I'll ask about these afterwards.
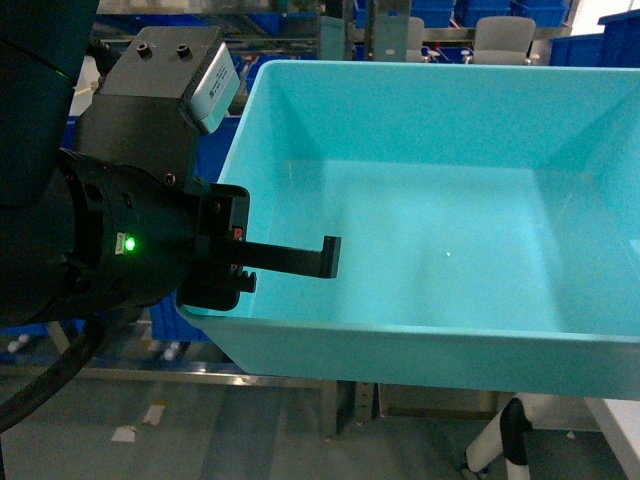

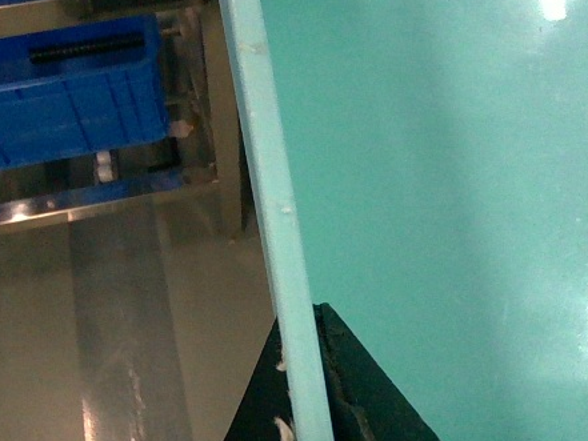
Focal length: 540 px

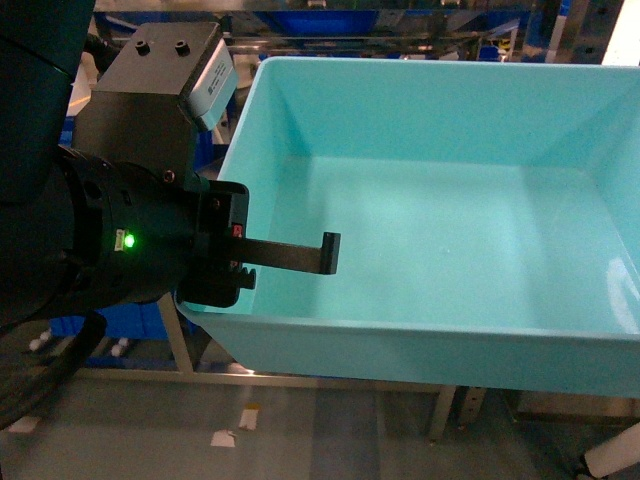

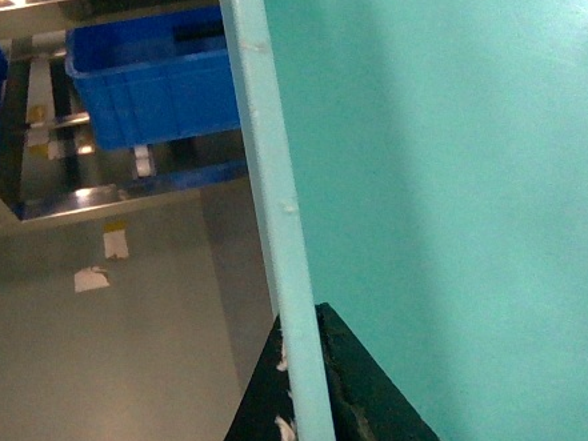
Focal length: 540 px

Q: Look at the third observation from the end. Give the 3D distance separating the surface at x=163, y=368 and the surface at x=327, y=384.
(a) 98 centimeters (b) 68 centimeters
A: (a) 98 centimeters
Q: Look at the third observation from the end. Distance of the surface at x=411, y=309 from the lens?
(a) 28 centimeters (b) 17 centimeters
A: (b) 17 centimeters
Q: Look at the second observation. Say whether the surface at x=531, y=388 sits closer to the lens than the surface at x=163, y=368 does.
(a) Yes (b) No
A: (a) Yes
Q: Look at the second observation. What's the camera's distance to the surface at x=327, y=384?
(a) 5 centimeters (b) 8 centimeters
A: (b) 8 centimeters
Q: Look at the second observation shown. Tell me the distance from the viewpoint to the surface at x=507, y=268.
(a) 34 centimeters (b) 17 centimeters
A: (b) 17 centimeters
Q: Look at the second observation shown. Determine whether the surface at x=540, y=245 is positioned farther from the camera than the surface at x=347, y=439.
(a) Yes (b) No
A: (a) Yes
